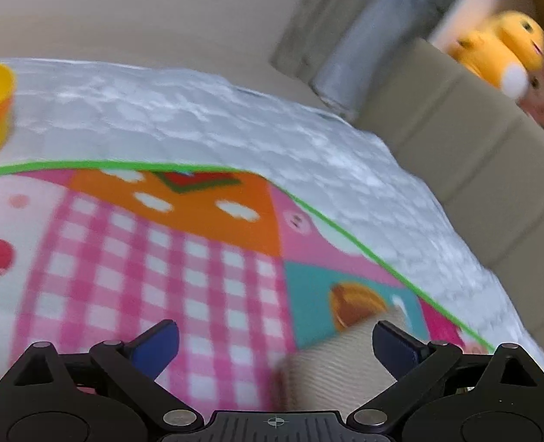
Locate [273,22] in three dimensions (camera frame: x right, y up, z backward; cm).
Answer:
(0.7, 94.9, -133.4)

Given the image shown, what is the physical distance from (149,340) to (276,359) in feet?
0.410

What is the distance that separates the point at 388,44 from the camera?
123.2 centimetres

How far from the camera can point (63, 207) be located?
0.629 ft

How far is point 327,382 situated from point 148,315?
11.9 centimetres

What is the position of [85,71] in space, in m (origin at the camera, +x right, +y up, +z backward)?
(-0.270, 0.225, -0.380)

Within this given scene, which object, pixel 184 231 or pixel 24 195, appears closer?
pixel 24 195

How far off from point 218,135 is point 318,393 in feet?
1.098

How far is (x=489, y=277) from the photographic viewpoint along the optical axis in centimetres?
55.5

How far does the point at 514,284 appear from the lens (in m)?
0.545

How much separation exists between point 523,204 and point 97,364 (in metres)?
0.756

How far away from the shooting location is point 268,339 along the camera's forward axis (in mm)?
218

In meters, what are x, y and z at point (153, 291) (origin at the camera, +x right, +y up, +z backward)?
(-0.075, -0.044, -0.192)

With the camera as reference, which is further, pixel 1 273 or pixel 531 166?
pixel 531 166

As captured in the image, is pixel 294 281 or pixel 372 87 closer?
pixel 294 281

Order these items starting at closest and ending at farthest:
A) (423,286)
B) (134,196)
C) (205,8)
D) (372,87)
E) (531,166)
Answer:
(134,196) → (423,286) → (531,166) → (205,8) → (372,87)

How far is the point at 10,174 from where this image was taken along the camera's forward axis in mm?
194

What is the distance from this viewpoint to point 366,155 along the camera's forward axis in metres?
0.662

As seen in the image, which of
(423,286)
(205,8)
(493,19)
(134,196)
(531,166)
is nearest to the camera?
(134,196)

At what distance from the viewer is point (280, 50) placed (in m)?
1.440

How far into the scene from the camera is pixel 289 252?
0.296m

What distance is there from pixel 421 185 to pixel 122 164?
25.73 inches

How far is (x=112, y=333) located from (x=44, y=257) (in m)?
0.065
